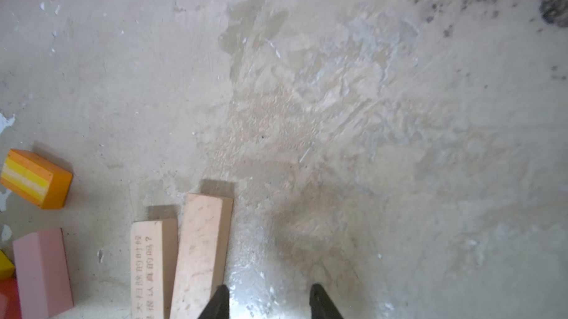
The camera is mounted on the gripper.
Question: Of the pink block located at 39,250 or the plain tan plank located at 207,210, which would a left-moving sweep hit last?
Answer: the pink block

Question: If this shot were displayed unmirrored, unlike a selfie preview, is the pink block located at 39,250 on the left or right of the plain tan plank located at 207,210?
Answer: left

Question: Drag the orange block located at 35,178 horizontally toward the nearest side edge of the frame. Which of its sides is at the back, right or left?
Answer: right

